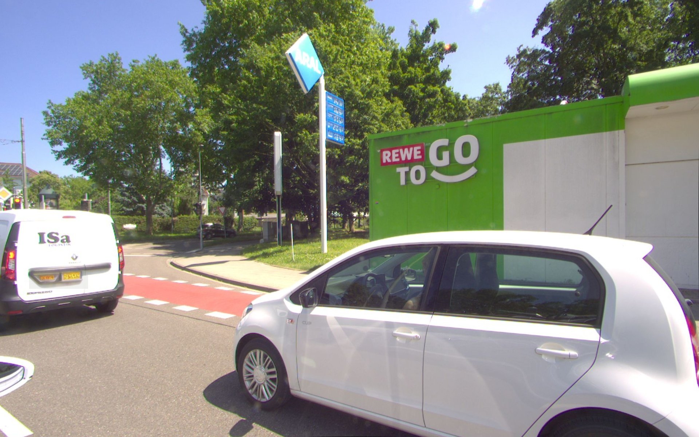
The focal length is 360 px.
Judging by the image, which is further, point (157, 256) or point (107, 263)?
point (157, 256)

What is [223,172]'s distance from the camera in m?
48.5

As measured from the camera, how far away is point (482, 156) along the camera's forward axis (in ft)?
28.2

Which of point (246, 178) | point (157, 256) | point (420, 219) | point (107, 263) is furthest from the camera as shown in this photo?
point (246, 178)

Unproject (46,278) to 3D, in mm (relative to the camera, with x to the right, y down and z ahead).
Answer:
(-4543, 767, 5343)

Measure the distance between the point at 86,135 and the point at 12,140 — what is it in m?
5.31

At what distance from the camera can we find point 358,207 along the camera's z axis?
30246 millimetres

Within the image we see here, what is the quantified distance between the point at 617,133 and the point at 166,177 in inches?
1811

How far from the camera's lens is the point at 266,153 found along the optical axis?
25.3 meters

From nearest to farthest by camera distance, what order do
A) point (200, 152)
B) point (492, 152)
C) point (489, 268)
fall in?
point (489, 268)
point (492, 152)
point (200, 152)

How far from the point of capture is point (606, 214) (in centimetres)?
732

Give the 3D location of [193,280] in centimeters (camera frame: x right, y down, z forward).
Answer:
(-445, 153, 1017)

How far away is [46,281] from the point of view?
211 inches

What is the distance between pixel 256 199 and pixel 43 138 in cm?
2614

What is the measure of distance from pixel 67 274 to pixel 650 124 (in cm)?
1082

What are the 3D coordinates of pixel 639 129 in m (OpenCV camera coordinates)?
(5.84, -1.86, 7.22)

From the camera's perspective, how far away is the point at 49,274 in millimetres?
5367

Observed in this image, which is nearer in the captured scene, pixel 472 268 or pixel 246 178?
pixel 472 268

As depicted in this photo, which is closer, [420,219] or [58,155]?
[420,219]

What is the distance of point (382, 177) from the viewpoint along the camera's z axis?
1009cm

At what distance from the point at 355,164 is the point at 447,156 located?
29.5 ft

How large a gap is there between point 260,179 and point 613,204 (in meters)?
19.1

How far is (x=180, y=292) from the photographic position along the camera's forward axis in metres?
8.26
